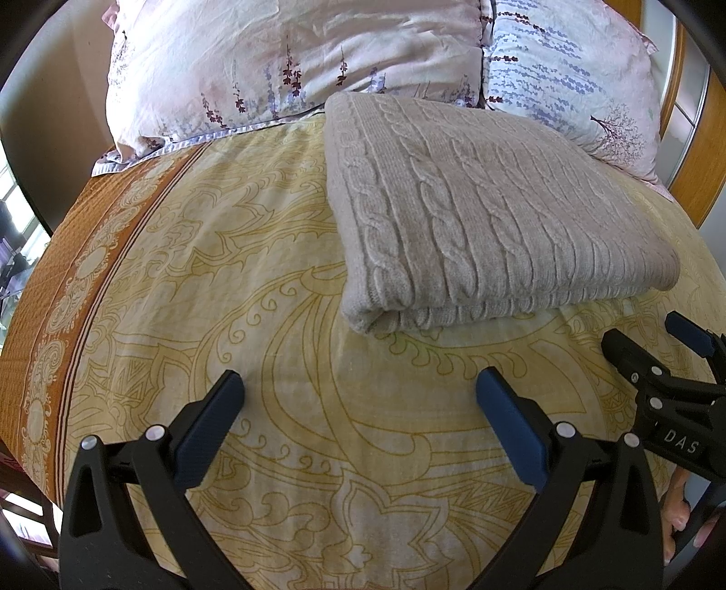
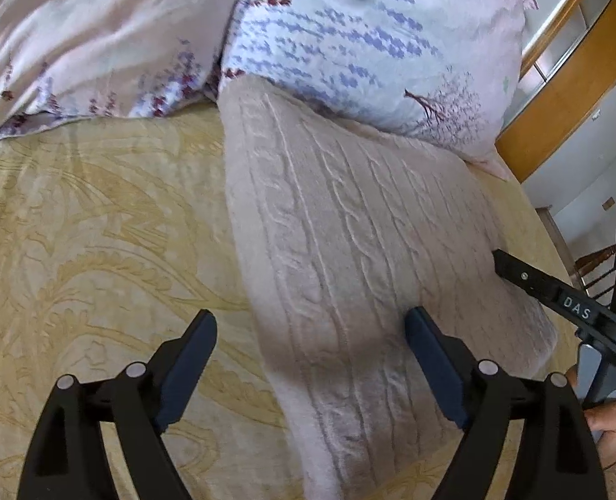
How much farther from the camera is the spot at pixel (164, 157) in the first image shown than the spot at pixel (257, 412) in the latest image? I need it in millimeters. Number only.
161
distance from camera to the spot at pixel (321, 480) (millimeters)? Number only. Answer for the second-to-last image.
89
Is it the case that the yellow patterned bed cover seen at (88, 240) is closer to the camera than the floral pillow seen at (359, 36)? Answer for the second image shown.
yep
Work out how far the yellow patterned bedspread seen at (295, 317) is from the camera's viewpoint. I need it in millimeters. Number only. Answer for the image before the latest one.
130
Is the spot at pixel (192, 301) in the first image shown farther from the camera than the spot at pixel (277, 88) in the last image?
nope
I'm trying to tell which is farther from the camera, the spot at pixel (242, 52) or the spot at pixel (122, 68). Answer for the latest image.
spot at pixel (242, 52)
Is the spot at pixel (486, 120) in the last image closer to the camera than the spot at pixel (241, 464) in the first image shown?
nope
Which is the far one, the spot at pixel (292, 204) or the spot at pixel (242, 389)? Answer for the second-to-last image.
spot at pixel (292, 204)
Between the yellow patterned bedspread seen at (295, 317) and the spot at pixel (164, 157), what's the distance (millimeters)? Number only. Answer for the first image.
338
